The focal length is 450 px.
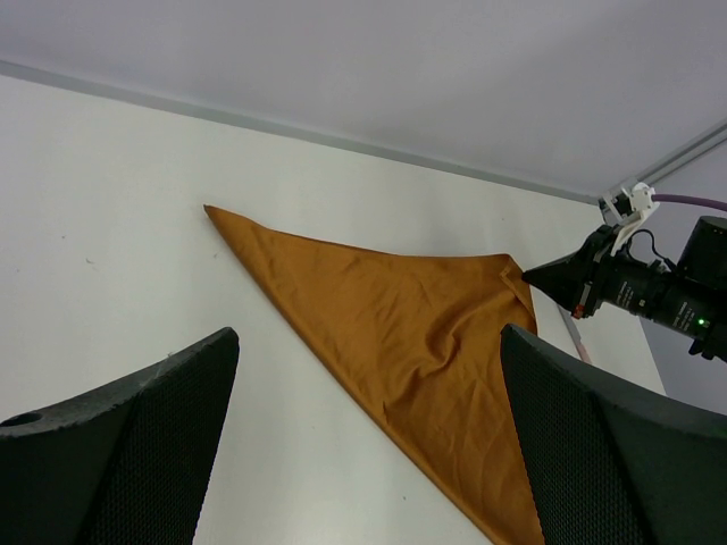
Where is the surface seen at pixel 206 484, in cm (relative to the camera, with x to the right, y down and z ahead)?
(-4.5, 5.7, 12.1)

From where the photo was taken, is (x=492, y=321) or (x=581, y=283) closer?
(x=581, y=283)

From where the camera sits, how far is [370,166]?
709 mm

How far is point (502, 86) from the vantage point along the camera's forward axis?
2.117ft

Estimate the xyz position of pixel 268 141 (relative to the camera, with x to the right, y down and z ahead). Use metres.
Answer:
(-0.146, -0.192, 0.642)

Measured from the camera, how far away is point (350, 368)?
1.803ft

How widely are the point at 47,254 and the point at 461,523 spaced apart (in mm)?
553

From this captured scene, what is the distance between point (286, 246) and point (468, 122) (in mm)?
358

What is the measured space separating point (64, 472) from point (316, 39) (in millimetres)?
565

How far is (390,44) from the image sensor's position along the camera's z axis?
0.557m

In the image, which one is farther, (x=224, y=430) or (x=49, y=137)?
(x=49, y=137)

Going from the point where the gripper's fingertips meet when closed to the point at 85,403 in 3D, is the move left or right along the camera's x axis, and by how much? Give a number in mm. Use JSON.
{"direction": "left", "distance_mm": 52}

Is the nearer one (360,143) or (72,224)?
(72,224)

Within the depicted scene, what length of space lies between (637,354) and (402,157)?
0.557m

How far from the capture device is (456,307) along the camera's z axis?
662 millimetres

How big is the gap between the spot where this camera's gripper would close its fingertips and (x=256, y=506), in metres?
0.384

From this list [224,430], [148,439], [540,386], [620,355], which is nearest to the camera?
[148,439]

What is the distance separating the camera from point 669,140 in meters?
0.818

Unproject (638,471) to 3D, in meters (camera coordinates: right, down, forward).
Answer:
(0.043, 0.032, 0.071)

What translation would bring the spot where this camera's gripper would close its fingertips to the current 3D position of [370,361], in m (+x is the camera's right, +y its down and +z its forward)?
(0.003, 0.091, 0.416)

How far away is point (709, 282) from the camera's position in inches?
16.87

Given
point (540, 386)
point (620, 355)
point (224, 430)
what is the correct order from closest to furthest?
1. point (540, 386)
2. point (224, 430)
3. point (620, 355)

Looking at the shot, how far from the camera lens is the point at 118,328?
1.506 ft

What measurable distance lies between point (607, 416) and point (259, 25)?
21.91 inches

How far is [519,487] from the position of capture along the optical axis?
0.584 meters

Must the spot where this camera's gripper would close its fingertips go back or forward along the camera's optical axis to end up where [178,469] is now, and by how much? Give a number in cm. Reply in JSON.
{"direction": "back", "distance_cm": 4.5}

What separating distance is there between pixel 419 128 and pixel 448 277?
24.0 centimetres
